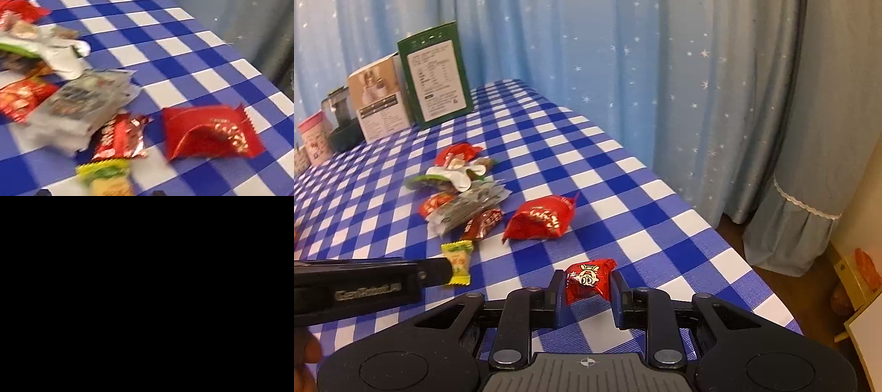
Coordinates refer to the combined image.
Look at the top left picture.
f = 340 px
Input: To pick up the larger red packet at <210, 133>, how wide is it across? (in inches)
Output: 1.4 inches.
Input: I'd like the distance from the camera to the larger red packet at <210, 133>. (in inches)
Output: 8.4 inches.
